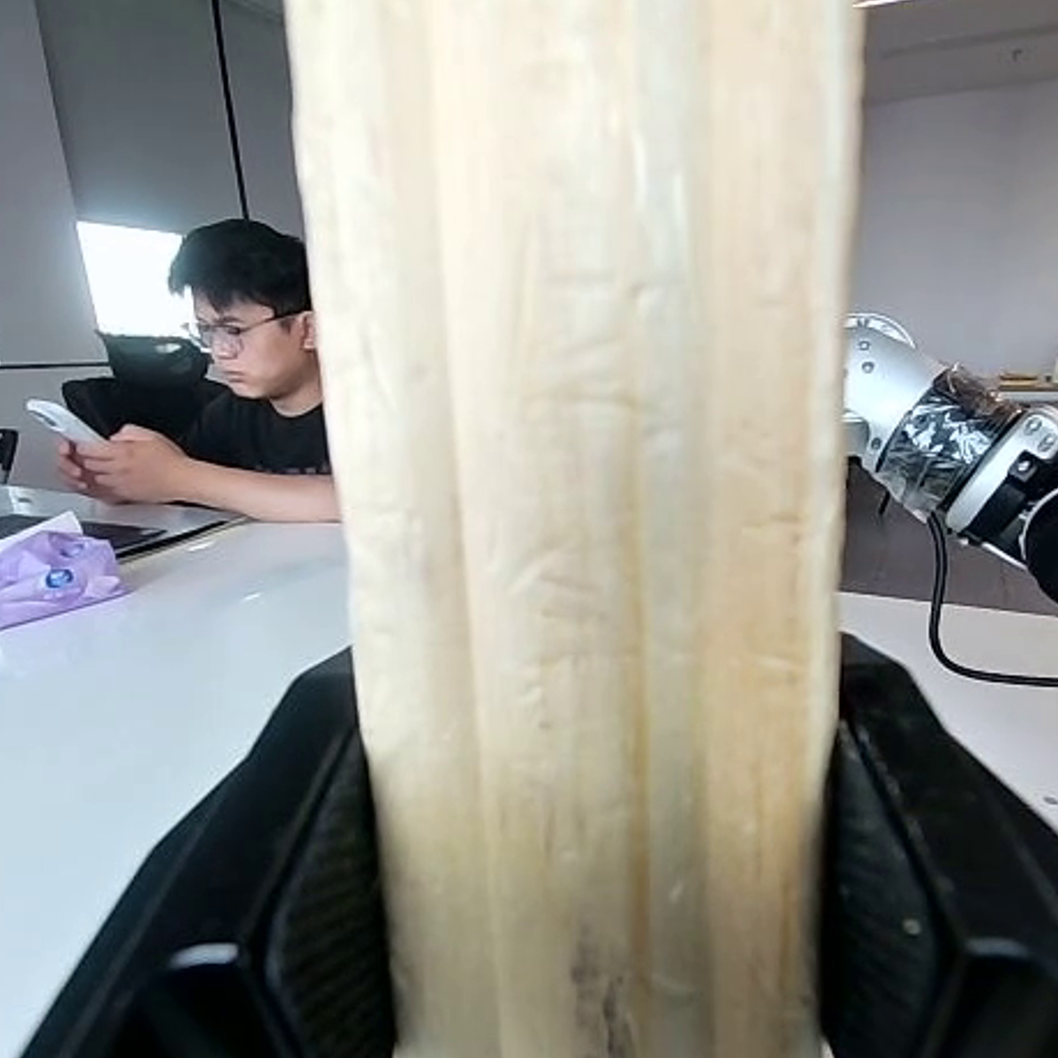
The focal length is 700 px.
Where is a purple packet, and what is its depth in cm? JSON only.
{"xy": [47, 568], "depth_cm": 68.3}
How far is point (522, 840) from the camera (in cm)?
6.2
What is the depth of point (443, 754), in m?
0.06
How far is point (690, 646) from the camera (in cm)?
5.9
